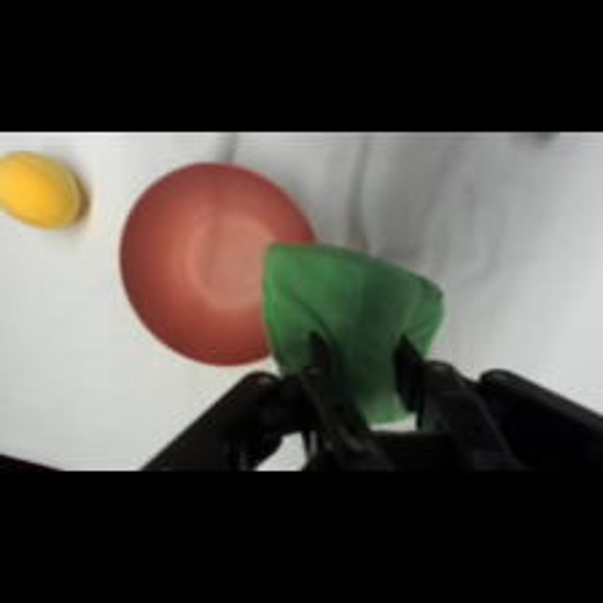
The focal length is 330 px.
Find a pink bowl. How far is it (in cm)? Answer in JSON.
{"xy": [203, 262], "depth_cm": 33.5}
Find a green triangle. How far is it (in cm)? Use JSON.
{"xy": [353, 327], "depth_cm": 14.6}
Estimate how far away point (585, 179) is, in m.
0.291
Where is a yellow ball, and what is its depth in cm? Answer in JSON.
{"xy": [39, 189], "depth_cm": 28.5}
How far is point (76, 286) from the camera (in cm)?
36.0
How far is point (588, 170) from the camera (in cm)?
28.9
